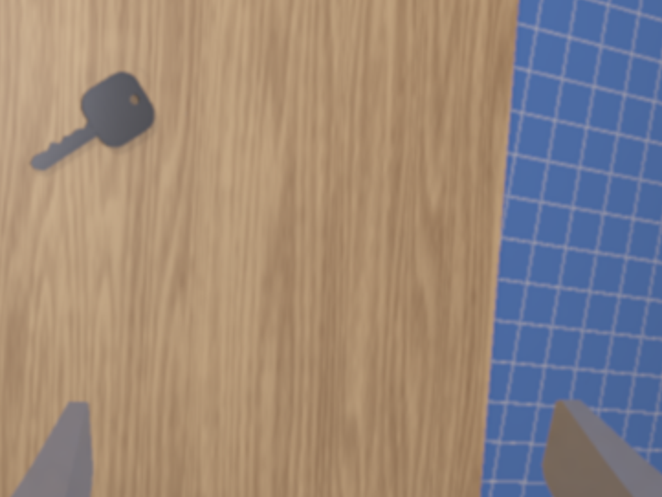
Q: How far laterally do the gripper fingers have to travel to be aligned with the key in centimeters? Format: JSON Count right as positive.
A: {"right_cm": -5.5}
Q: How far laterally do the gripper fingers have to travel to be aligned with the spot at column 202, row 358 in centimeters? Format: JSON Positive means right.
A: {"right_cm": -1.5}
Q: how far is the key in front of gripper along the direction its pointing
Give it in centimeters. Format: JSON
A: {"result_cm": 25.8}
Q: The spot at column 202, row 358 — how far ahead of the fingertips along the approach axis in centimeters? Format: JSON
A: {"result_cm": 23.9}
